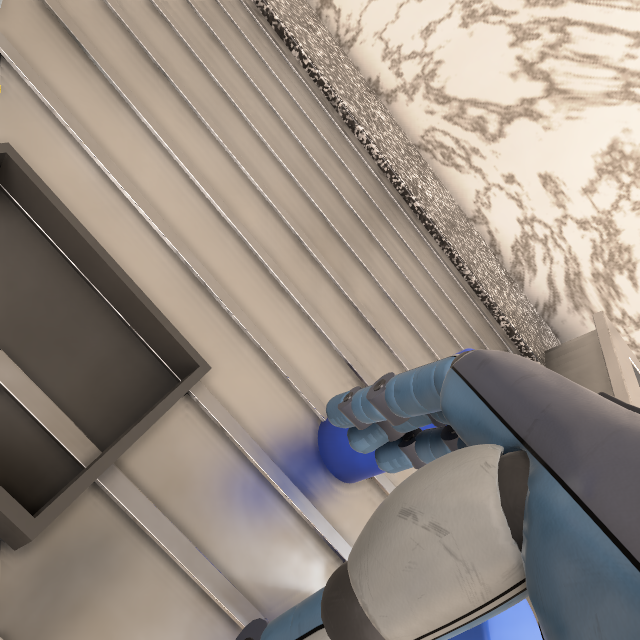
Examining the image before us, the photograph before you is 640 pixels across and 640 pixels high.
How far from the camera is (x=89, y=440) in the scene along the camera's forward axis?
9.23 inches

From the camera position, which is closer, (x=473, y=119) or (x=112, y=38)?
(x=112, y=38)

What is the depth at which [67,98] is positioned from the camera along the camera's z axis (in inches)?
13.58

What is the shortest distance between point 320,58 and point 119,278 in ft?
2.22

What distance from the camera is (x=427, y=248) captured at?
748 mm

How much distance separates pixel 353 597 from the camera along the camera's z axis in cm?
8.1

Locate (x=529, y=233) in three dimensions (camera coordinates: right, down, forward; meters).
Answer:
(0.446, -0.184, 0.933)

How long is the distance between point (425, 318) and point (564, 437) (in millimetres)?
553

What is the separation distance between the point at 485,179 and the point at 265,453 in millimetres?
817

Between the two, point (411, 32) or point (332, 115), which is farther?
point (411, 32)

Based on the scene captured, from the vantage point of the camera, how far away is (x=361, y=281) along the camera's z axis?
534 mm

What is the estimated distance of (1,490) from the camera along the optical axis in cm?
18.0

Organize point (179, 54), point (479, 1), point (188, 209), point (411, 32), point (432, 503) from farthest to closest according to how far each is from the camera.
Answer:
point (411, 32), point (479, 1), point (179, 54), point (188, 209), point (432, 503)

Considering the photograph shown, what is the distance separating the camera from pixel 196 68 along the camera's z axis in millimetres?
501

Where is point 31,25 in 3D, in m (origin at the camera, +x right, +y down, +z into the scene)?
(-0.234, -0.239, 0.355)

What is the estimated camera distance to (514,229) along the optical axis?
94.1 centimetres

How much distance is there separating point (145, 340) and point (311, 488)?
163 millimetres

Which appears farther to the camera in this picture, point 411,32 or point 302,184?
point 411,32

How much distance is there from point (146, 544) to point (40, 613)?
0.172 ft

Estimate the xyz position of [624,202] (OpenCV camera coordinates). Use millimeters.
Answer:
(586, -226, 843)

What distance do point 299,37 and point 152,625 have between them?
32.47 inches

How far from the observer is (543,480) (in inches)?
2.58

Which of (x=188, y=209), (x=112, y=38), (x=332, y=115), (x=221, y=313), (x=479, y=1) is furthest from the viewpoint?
(x=479, y=1)
